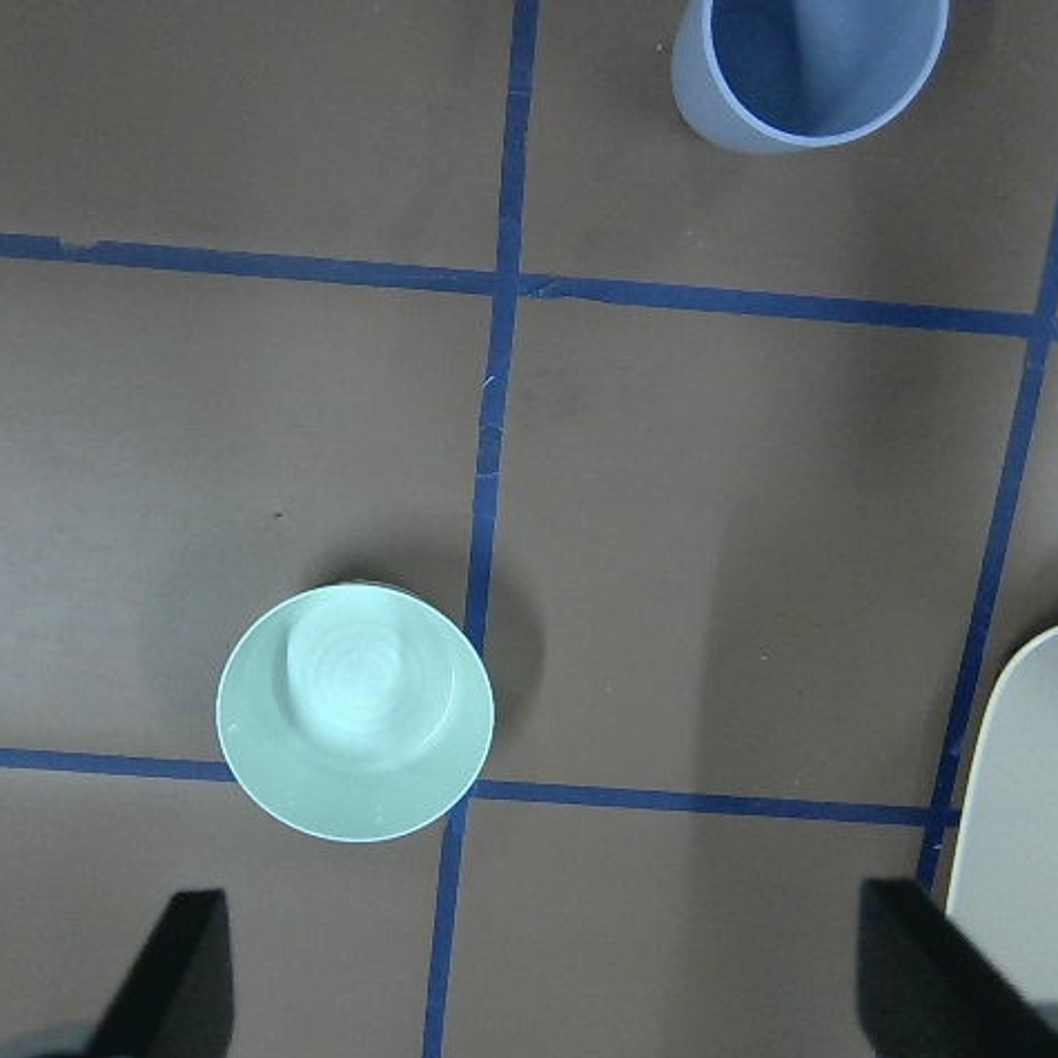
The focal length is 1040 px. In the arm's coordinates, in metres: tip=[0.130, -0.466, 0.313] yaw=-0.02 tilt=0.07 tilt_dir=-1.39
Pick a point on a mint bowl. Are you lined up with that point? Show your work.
Mint bowl: pixel (357, 716)
Going straight down, the gripper lands at: (479, 537)
Error right in the picture ≈ -0.058 m
Error up in the picture ≈ -0.085 m
Picture right, in the arm's axes = (cos(yaw), sin(yaw)) = (cos(-0.02), sin(-0.02)) = (1.000, -0.020)
Picture up, in the arm's axes = (-sin(yaw), cos(yaw)) = (0.020, 1.000)
Move = error right × picture right + error up × picture up = -0.058 × (1.000, -0.020) + (-0.085) × (0.020, 1.000) = (-0.060, -0.084) m
Goal = tip + move = (0.130, -0.466) + (-0.060, -0.084) = (0.070, -0.550) m
Length of the move = √((-0.060)² + (-0.084)²) = 0.103 m
Lined up (within 0.02 m)? 0.103 ≥ 0.02, so no
